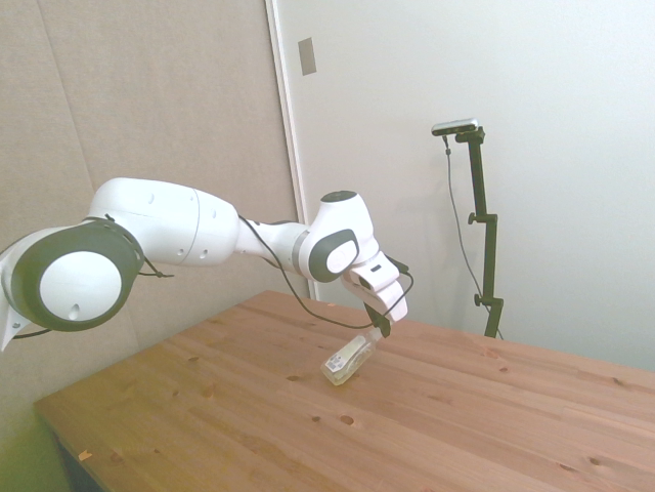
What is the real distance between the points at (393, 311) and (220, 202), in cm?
38.4
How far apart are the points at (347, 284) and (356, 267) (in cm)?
13.9
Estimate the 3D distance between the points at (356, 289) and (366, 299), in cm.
3.6
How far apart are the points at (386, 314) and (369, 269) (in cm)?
9.7
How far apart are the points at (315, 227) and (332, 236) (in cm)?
3.7
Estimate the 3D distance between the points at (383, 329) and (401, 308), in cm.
12.8
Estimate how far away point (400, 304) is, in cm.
75.8
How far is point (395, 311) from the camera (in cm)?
75.6
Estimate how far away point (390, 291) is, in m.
0.75
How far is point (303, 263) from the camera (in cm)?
69.2
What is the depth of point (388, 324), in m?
0.87
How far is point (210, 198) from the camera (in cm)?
53.9
